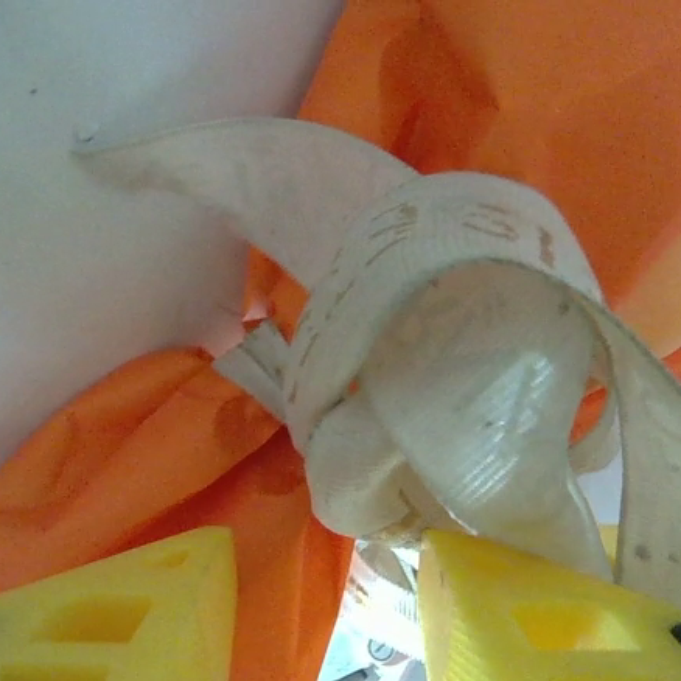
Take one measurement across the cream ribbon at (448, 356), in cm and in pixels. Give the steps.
Actual span: about 4.5 cm
Edge pixels: (306, 467), (582, 252)
Apparent span = sqrt((582 - 306)^2 + (467 - 252)^2) = 350 px
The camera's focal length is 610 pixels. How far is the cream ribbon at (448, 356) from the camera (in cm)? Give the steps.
Depth = focal length * actual span / apparent span = 610 * 4.5 / 350 = 7.8 cm
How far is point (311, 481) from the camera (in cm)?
8.6
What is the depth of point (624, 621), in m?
0.065
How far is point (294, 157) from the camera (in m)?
0.088
